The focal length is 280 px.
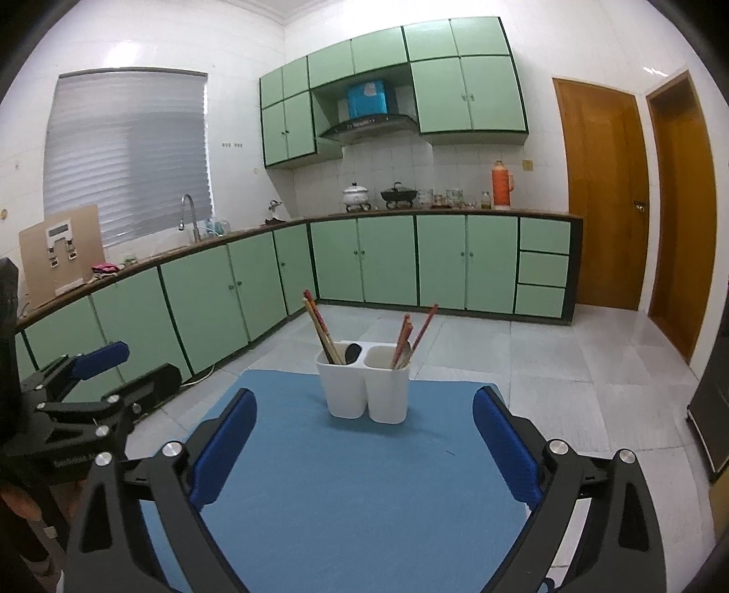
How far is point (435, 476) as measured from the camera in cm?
33.8

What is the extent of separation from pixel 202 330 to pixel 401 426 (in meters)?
1.45

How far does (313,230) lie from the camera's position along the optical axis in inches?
90.22

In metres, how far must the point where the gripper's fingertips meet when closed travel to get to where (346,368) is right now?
0.30

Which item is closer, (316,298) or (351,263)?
(351,263)

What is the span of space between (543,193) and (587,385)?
5.190 ft

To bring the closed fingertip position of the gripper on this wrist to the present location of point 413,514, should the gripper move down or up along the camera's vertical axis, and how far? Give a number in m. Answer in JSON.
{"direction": "down", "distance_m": 0.224}

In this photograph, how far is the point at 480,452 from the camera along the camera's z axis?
364mm

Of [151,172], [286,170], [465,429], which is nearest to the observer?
[465,429]

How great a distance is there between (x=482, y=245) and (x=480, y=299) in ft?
1.28

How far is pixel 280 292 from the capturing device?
2.07 metres

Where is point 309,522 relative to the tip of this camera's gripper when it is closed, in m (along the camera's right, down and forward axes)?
(-0.073, 0.238, 0.154)

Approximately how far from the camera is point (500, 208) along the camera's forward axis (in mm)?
1642

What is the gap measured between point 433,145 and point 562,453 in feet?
8.35

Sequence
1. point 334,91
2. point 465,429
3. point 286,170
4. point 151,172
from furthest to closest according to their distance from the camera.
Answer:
point 286,170 → point 334,91 → point 151,172 → point 465,429

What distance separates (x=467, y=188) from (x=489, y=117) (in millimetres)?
723

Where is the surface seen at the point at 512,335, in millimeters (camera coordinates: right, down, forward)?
(968, 164, 1646)

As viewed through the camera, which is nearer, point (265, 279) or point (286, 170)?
point (265, 279)

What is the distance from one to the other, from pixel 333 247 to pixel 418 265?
0.72 meters

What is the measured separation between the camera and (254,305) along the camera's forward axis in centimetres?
182.5

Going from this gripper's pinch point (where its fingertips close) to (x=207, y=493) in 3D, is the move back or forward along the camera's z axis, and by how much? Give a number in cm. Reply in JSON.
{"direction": "back", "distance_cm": 6.0}

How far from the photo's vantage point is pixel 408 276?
6.822 ft

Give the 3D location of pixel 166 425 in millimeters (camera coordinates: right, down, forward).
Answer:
(-1018, 589, 1080)

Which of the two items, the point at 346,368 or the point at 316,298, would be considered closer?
the point at 346,368

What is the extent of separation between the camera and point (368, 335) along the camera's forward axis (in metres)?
1.87

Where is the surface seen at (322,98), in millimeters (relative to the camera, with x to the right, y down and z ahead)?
(-389, -1951, 2017)

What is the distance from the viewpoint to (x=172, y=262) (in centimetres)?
124.6
